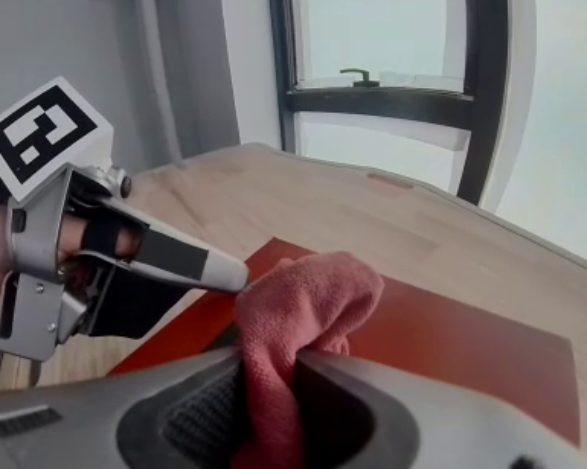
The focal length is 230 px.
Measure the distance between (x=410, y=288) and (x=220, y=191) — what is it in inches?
17.57

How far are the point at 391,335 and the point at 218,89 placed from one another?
124.4 centimetres

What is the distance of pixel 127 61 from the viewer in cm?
123.5

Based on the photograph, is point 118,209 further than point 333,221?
No

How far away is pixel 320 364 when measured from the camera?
0.082 m

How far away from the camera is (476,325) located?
12.1cm

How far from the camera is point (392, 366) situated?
0.360 ft

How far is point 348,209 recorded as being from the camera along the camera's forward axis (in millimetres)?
392

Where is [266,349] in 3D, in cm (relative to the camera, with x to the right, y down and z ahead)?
(-1.1, 4.8, 8.9)

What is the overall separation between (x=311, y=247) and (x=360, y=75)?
844 mm

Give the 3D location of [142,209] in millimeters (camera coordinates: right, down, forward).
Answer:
(-337, -57, 452)

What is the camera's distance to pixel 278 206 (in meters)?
0.413

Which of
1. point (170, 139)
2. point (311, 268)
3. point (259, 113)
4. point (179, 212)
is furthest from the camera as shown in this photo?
point (170, 139)

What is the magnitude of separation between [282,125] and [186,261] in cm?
118.8

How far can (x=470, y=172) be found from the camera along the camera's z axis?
1.948 ft

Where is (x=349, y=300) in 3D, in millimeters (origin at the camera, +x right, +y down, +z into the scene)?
(27, 32, 107)

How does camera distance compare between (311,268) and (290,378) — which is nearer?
(290,378)

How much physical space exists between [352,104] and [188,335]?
38.79 inches

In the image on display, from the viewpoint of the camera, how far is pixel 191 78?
1.186 m

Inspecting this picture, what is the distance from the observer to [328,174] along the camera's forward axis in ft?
1.796

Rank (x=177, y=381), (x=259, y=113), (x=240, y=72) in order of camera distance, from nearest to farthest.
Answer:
1. (x=177, y=381)
2. (x=240, y=72)
3. (x=259, y=113)

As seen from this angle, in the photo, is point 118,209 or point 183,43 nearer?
point 118,209

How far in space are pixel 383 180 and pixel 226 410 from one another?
20.52 inches
